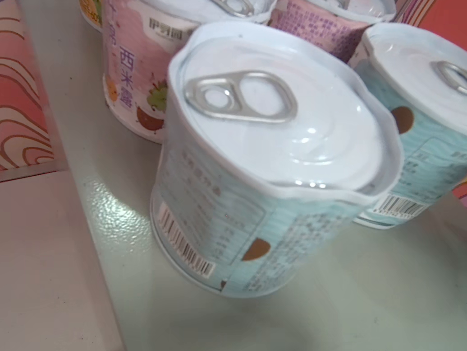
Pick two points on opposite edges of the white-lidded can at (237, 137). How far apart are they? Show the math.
Physical size ~ 6.6 cm
Opposite edges: (171, 63), (327, 239)
Size in the image = sqrt((327 - 171)**2 + (239 - 63)**2) = 235 px
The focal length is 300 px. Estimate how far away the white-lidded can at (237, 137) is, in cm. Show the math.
Depth = focal length * physical size / size in the image = 300 * 6.6 / 235 = 8.4 cm
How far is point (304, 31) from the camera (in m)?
0.15
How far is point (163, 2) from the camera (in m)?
0.11
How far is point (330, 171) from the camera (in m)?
0.08
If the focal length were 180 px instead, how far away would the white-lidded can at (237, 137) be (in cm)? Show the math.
Depth = focal length * physical size / size in the image = 180 * 6.6 / 235 = 5.1 cm
